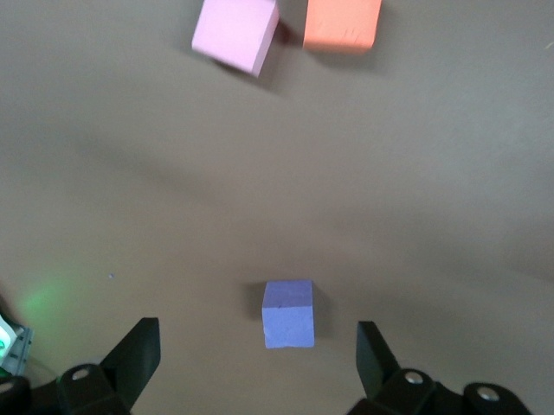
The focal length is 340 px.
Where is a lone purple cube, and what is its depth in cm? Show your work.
Pixel: (289, 313)
Endpoints: (286, 281), (289, 347)
Span in the image = √((289 − 286)² + (347 − 281)²) = 66 px
Actual span ≈ 7.9 cm
Distance from the camera = focal length × actual span / span in the image = 340 × 7.9 / 66 = 40.7 cm
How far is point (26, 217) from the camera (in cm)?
43.5
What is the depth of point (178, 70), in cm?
36.8
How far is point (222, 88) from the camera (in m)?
0.371
